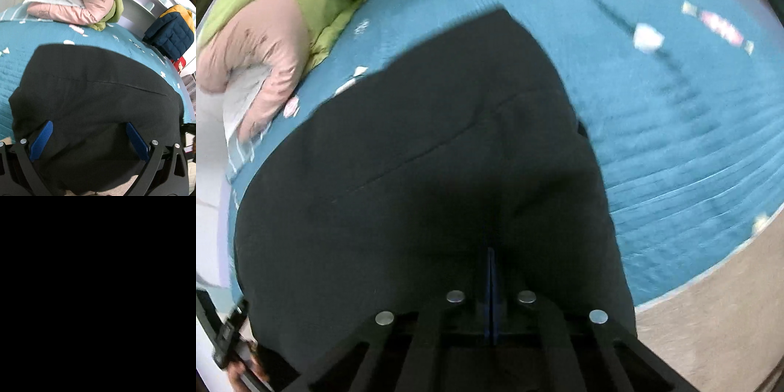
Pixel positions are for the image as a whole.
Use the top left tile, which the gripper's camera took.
Which of these two is further from the camera: the surface at (95, 155), the surface at (94, 28)?

surface at (94, 28)

Would you say the surface at (68, 95) is behind the surface at (96, 19), depth-wise, from the camera's view?

No.

Identify whichever of the surface at (75, 139) and the surface at (128, 44) lies farther from the camera.

surface at (128, 44)

How far does the camera sit from the surface at (99, 27) (cm)? Digits only.

44.3

Not the pixel distance, the real one: how far is the surface at (94, 28) from the surface at (75, 139) (cm)? Digits only.

57.1

What distance is there between the surface at (68, 95) and the surface at (128, 44) (cm)? Digits only.

59.9

